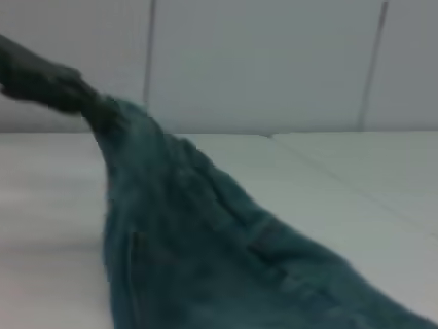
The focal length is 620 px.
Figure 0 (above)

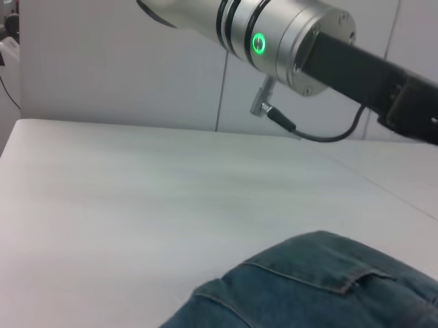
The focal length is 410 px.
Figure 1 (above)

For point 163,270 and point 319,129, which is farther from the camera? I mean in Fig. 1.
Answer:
Point 319,129.
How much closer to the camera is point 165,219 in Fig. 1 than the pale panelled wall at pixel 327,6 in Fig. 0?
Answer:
44.8 centimeters.
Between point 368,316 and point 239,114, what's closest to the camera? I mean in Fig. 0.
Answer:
Point 368,316.
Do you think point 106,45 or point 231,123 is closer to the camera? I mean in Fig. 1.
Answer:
Point 106,45.
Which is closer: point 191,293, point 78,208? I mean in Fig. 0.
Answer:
Point 191,293.
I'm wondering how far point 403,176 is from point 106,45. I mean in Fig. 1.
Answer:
60.4 centimeters.
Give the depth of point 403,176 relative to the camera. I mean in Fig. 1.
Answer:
77.8 centimeters.
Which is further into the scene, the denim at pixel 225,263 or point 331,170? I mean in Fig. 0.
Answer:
Point 331,170.
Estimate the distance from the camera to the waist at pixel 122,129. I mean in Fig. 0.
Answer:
56.4 centimeters.
